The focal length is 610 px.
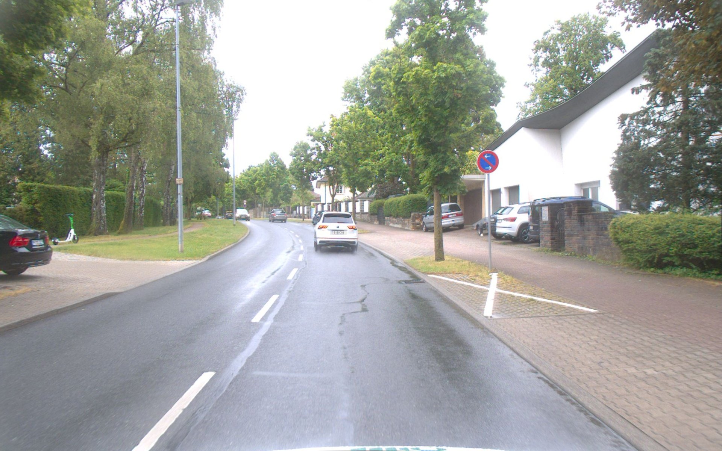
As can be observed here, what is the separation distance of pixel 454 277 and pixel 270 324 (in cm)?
697

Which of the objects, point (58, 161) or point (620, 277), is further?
point (58, 161)

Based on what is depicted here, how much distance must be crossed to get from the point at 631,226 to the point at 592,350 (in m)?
9.50

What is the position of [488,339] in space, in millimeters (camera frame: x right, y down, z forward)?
(1547, 1427, 7705)

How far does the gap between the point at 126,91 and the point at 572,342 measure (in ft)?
72.4

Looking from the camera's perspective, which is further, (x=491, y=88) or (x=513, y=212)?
(x=513, y=212)

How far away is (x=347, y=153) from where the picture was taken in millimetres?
43741

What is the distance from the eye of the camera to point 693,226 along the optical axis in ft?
45.6

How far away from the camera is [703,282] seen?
11960 mm

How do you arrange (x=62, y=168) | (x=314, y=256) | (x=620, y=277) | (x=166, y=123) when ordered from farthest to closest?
1. (x=62, y=168)
2. (x=166, y=123)
3. (x=314, y=256)
4. (x=620, y=277)

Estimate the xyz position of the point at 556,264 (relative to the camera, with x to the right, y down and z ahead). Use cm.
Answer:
(512, 108, 1640)

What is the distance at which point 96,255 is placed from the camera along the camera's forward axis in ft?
64.4

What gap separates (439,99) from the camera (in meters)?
18.7

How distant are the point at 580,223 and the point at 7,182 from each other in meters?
49.2

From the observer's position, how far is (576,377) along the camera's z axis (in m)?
5.71

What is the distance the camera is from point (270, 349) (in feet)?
22.8

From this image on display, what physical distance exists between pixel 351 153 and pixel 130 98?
71.0 feet

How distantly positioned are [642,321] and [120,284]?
10.1 meters

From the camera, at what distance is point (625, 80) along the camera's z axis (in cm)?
2560

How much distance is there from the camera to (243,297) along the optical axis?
11020 mm

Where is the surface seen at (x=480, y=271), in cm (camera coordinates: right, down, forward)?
(283, 117, 1515)

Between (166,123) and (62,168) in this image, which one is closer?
(166,123)

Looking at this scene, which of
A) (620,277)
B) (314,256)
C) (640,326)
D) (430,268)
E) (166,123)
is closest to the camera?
(640,326)
